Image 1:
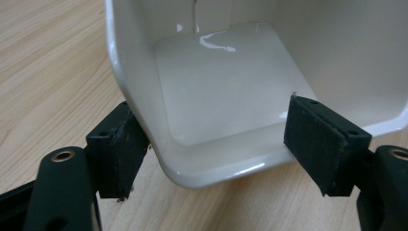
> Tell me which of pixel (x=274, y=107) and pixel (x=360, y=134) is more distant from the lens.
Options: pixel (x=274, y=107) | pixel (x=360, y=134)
pixel (x=274, y=107)
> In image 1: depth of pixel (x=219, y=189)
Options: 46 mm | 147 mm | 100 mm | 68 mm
147 mm
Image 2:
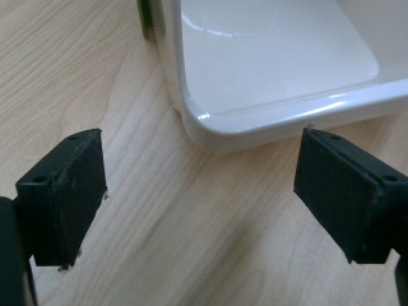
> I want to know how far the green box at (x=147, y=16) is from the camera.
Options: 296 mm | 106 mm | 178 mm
178 mm
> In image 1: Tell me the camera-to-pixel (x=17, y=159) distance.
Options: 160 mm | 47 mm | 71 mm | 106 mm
160 mm
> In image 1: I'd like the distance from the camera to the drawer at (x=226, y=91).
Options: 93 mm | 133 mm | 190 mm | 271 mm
190 mm
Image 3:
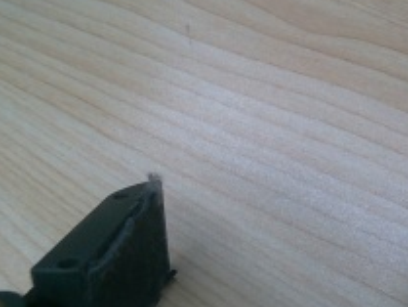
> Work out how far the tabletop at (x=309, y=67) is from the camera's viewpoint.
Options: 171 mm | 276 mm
171 mm
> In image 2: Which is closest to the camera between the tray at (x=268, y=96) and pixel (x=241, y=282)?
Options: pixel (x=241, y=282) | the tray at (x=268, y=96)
pixel (x=241, y=282)
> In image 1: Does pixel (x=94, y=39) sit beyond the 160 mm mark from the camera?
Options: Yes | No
Yes
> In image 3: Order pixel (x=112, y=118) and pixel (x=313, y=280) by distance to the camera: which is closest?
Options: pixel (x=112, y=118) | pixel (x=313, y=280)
pixel (x=313, y=280)
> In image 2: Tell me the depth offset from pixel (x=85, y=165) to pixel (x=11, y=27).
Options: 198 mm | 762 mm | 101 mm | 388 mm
101 mm
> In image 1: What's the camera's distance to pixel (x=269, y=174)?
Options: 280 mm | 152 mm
152 mm
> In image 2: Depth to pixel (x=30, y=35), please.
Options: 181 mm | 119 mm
181 mm
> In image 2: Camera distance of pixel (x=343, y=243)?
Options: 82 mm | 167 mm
82 mm
